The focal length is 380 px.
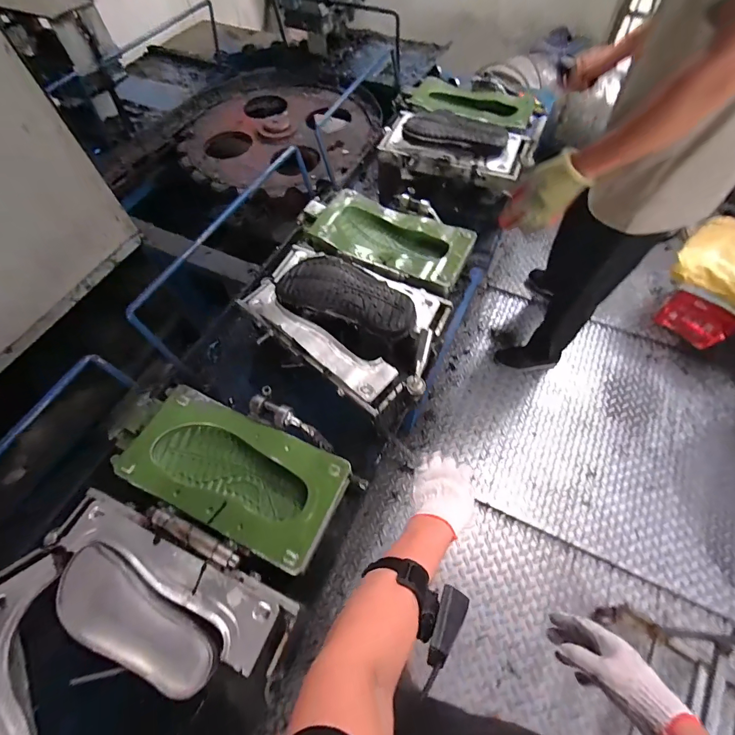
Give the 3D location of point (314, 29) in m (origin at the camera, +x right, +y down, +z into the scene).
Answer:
(-0.203, -1.289, 1.455)

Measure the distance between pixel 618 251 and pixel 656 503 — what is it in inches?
33.63

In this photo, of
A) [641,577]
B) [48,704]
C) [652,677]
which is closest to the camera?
[652,677]

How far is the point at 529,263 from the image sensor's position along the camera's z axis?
1795 millimetres

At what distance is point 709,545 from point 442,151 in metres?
1.451

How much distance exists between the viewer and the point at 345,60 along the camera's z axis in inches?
60.01

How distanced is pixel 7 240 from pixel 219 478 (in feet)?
2.580

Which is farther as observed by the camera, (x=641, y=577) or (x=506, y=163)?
(x=641, y=577)

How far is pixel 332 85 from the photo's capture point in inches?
58.15

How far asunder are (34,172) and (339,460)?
988mm

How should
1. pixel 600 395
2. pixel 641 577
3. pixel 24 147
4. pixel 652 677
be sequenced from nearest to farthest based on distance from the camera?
pixel 652 677
pixel 24 147
pixel 641 577
pixel 600 395

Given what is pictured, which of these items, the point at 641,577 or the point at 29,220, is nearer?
the point at 29,220

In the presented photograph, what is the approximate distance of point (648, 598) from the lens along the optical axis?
1.148 meters

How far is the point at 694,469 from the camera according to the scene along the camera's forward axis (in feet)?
4.314

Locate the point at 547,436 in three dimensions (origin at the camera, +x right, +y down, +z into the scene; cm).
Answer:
(65.3, 25.0, 138.3)

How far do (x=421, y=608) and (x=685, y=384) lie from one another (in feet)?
5.239

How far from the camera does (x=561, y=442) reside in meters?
1.373

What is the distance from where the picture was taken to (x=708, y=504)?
126.3 centimetres

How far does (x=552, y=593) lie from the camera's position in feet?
3.811

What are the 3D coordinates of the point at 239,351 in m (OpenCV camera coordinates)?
(-0.298, -0.038, 0.889)

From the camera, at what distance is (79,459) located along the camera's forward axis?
143.6 cm

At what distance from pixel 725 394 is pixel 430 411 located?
1103 millimetres

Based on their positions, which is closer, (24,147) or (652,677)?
(652,677)
